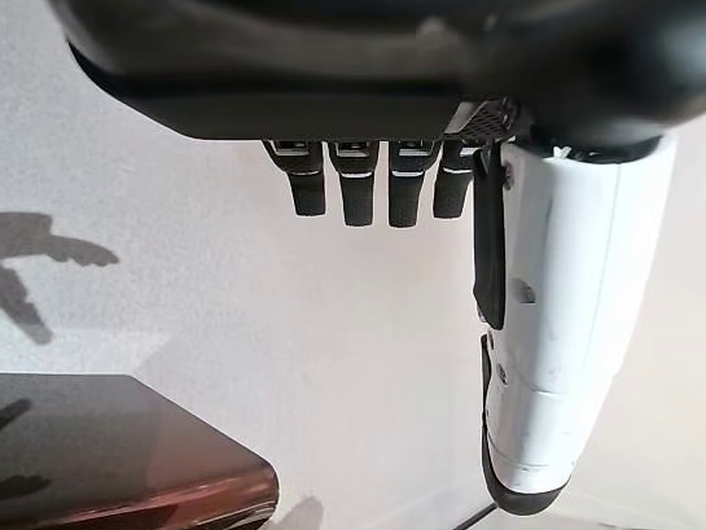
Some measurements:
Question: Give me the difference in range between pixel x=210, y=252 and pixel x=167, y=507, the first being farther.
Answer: approx. 39.7 cm

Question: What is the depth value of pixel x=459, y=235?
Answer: approx. 141.1 cm

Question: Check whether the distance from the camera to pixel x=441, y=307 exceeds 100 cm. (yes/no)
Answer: yes

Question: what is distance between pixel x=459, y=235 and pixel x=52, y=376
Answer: approx. 115.8 cm

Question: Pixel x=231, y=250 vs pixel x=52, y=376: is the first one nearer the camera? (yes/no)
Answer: no

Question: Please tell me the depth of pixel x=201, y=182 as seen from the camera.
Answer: approx. 72.9 cm

